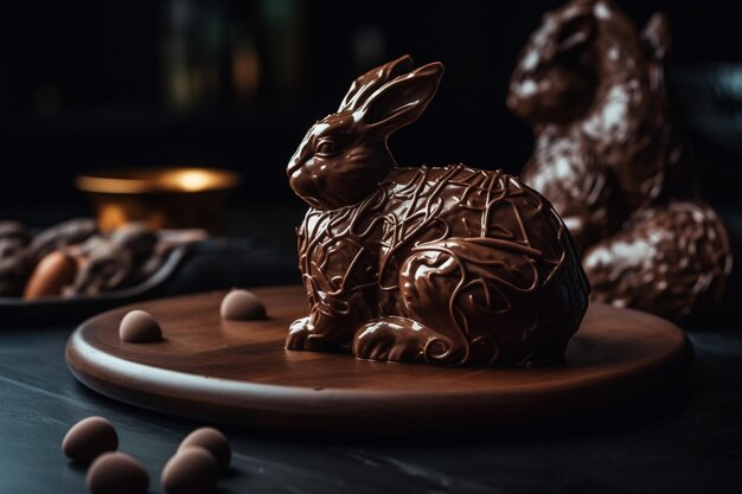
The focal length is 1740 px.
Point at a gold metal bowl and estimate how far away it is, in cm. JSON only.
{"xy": [159, 197], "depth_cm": 135.8}
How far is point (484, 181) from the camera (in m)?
0.873
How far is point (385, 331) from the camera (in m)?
0.859
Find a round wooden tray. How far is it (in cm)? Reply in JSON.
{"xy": [360, 386], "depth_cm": 79.5}
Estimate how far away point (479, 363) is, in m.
0.846
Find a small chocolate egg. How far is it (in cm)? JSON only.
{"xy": [89, 440], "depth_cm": 74.9}
